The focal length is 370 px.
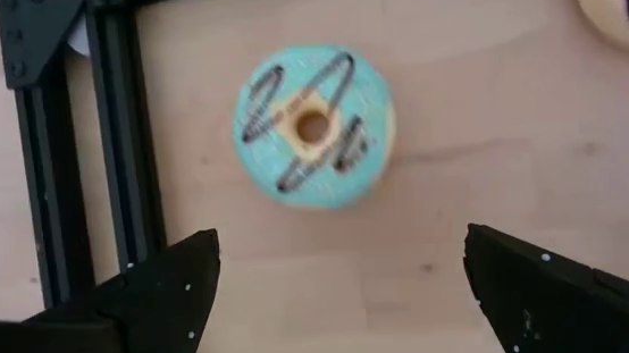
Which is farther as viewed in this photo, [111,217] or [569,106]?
[111,217]

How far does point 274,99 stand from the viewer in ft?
0.60

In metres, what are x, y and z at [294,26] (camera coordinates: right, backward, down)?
(-0.011, -0.205, -0.084)

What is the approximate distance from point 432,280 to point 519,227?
52 mm

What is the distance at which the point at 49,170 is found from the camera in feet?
0.73

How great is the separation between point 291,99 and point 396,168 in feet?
0.22

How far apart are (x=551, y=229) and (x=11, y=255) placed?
0.33 metres

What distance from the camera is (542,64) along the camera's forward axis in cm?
18.4

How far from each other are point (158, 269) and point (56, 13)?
8.71 inches

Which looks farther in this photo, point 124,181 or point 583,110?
point 124,181

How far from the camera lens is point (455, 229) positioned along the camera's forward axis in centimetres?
19.4

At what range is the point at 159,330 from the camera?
7.1 centimetres

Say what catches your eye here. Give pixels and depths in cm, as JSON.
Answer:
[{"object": "black frame rail", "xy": [109, 134], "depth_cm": 20.8}]

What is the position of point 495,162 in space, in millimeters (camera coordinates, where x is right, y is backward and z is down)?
(92, -189, -7)

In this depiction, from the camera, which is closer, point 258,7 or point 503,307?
point 503,307

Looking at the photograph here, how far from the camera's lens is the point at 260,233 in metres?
0.21

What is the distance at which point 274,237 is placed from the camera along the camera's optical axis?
0.21 m

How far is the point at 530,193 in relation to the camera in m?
0.19
